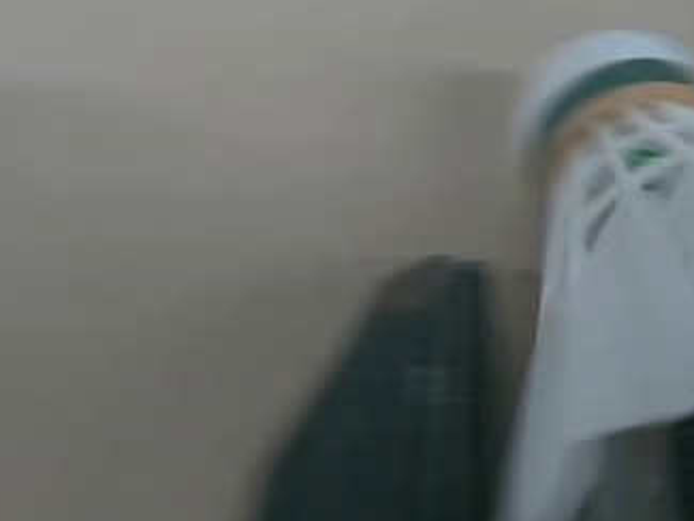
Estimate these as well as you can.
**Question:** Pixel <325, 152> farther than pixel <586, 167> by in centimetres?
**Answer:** ~2.6 cm

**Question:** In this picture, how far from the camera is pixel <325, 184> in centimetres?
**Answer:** ~11.3 cm

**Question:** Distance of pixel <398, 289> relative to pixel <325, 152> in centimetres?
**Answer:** ~3.5 cm

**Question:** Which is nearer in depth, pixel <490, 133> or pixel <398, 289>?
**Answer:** pixel <398, 289>

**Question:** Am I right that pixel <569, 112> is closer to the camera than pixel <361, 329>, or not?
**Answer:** nope

